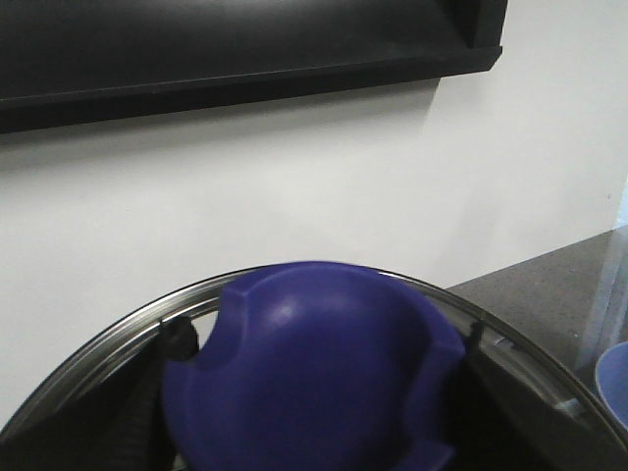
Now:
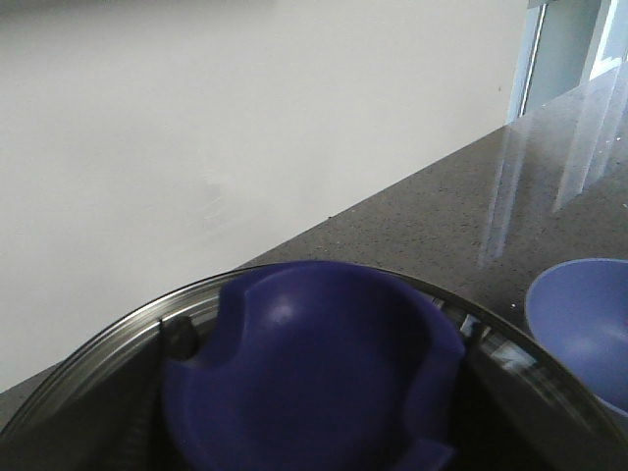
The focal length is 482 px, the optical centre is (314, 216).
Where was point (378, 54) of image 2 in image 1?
[495, 164]
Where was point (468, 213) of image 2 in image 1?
[567, 304]
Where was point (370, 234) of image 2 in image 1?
hidden
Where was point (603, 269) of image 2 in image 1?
out of view
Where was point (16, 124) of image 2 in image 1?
[247, 200]
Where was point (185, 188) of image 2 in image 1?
[336, 252]
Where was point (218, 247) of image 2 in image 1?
hidden
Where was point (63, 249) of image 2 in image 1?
hidden
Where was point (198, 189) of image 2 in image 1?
[344, 254]
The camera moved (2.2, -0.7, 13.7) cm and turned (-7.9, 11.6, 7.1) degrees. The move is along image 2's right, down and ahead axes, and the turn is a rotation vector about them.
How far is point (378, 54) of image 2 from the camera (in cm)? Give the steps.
Same point in image 1: (495, 164)
Lens distortion: small
Corrected for the turn = (495, 164) rotated by (7.9, -11.6, -7.1) degrees = (382, 84)
Disparity in y = 84 − 54 = 30 px
Pixels from centre = 84 − 216 = -132 px
Depth = (focal length × move down − pixels from centre × move ahead) ÷ disparity = (482 × (-0.7) − (-132) × 13.7) ÷ 30 = (-337.4 − (-1808.4)) ÷ 30 = 1471 ÷ 30 = 49.0 cm
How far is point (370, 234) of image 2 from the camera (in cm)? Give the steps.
Same point in image 1: hidden, so can't triangulate
Depth by eye ≈ 52.5 cm
